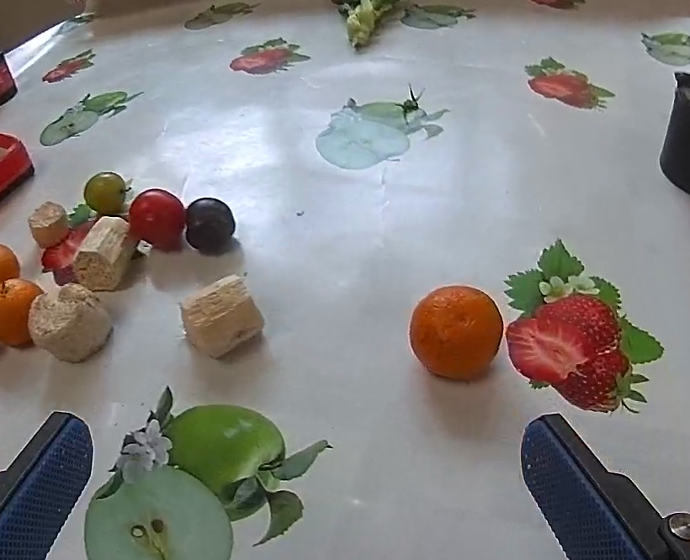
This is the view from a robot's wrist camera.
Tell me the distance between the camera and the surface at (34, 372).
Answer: The surface at (34, 372) sits about 216 millimetres away.
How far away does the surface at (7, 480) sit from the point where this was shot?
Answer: Approximately 72 millimetres.
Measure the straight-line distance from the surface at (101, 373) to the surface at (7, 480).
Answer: I'd say 152 millimetres.
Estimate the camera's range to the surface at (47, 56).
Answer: 571 millimetres, roughly.
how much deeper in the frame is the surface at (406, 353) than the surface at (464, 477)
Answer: My estimate is 40 millimetres.
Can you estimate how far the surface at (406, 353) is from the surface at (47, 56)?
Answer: It's about 648 millimetres.
